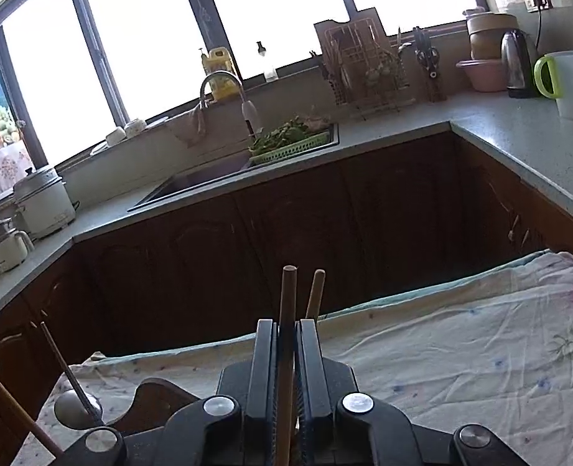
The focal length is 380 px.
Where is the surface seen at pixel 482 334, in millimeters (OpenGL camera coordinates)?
(209, -108, -361)

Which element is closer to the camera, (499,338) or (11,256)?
(499,338)

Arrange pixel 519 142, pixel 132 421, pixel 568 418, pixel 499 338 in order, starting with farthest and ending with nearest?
pixel 519 142 → pixel 499 338 → pixel 568 418 → pixel 132 421

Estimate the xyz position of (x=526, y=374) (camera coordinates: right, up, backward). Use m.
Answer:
(0.225, -0.133, -0.292)

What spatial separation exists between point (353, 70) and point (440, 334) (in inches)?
46.91

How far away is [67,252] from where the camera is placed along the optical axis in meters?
1.31

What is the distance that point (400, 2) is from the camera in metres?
1.50

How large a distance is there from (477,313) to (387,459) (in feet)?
1.27

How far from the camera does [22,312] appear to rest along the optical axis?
1033mm

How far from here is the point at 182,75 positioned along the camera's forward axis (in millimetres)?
1785

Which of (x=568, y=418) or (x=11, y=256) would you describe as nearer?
(x=568, y=418)

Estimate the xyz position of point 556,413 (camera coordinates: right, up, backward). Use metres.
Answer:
(0.230, -0.154, -0.239)

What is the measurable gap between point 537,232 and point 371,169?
593 millimetres

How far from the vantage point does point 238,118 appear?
63.78 inches

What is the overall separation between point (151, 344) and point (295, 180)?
0.95m

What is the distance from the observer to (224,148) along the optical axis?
168.7 centimetres

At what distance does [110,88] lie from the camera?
1.83m

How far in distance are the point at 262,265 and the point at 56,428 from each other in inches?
36.46

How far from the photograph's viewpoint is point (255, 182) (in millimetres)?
1178

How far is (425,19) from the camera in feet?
4.95

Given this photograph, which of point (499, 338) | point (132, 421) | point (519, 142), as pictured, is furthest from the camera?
point (519, 142)

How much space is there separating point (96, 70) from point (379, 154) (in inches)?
64.03

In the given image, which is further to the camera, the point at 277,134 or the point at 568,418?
the point at 277,134
